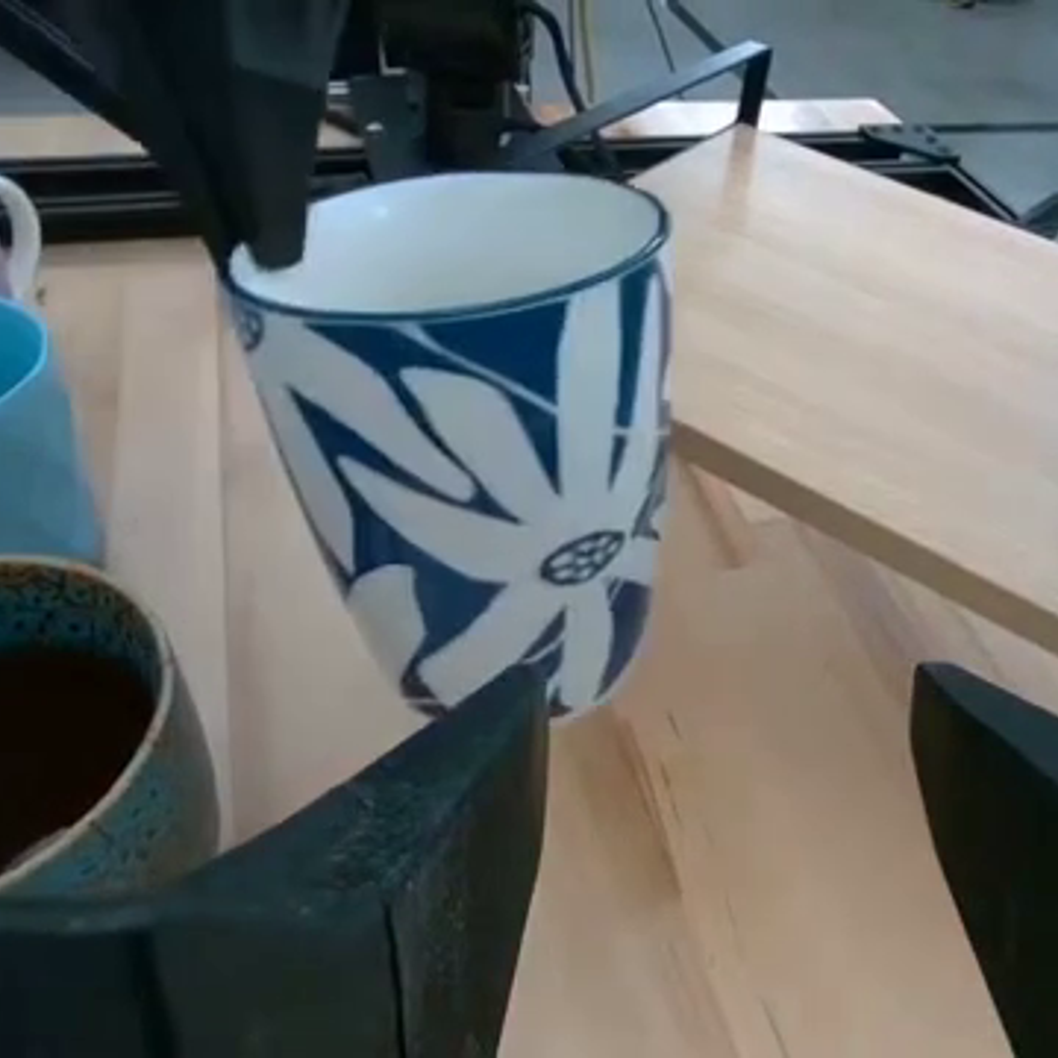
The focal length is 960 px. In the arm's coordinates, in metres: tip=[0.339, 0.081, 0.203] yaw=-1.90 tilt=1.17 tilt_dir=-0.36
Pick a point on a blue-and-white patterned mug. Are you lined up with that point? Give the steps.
Blue-and-white patterned mug: at (459, 336)
Going straight down, the gripper lands: below the picture
Offset right in the picture ≈ -0.042 m
Offset up in the picture ≈ 0.068 m
Picture right, in the arm's axes = (cos(yaw), sin(yaw)) = (cos(-1.90), sin(-1.90)) = (-0.323, -0.946)
Picture up, in the arm's axes = (-sin(yaw), cos(yaw)) = (0.946, -0.323)
Move = offset right · picture right + offset up · picture up = -0.042 · (-0.323, -0.946) + 0.068 · (0.946, -0.323) = (0.078, 0.018) m
Target = tip + move = (0.339, 0.081) + (0.078, 0.018) = (0.417, 0.099) m
Length of the move = √(0.078² + 0.018²) = 0.080 m
Lined up (within 0.02 m)? 0.080 ≥ 0.02, so no
